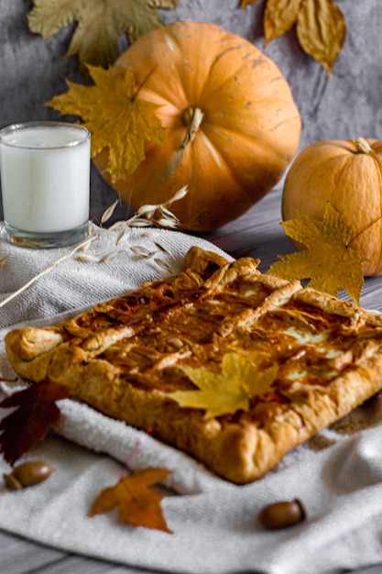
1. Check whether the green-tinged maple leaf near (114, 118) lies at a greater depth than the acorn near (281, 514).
Yes
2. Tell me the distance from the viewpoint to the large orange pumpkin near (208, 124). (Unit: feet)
The depth is 4.3ft.
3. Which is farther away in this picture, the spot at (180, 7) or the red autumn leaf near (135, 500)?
The spot at (180, 7) is the farther one.
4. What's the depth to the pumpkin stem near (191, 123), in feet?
4.3ft.
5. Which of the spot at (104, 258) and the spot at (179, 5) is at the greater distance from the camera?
The spot at (179, 5) is further away.
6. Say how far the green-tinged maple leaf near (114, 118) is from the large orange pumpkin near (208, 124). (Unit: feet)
Straight line: 0.3ft.
